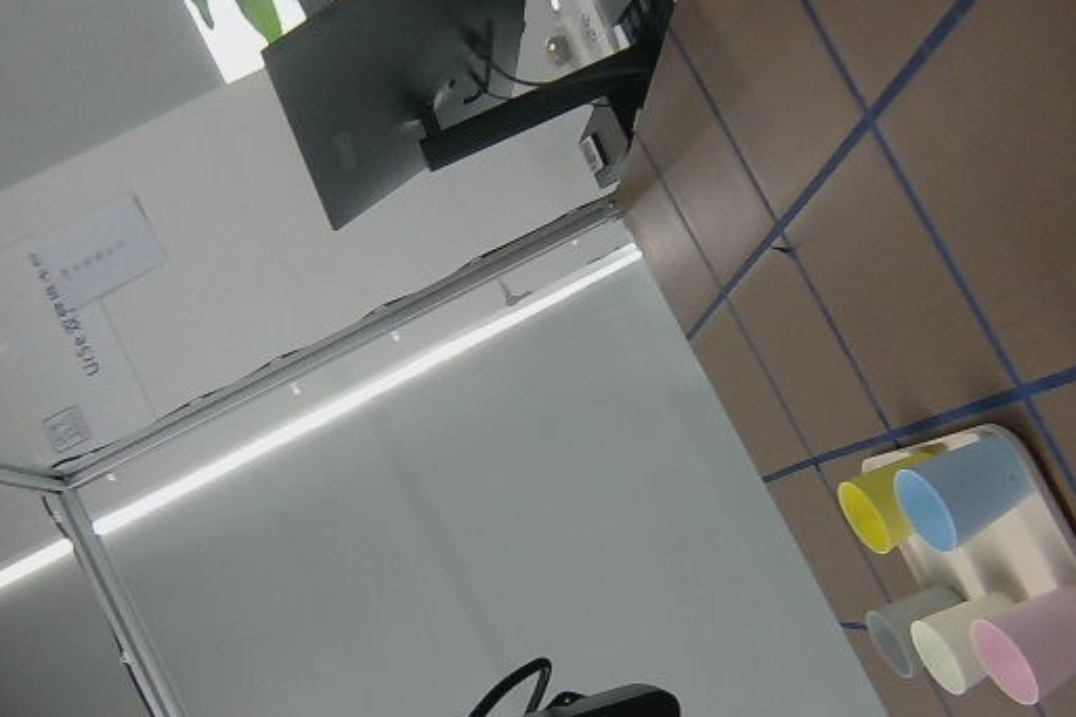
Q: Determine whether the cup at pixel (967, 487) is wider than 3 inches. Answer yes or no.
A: No.
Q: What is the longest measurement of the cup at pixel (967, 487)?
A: About 3.8 inches.
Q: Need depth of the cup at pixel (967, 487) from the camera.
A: About 29.2 inches.
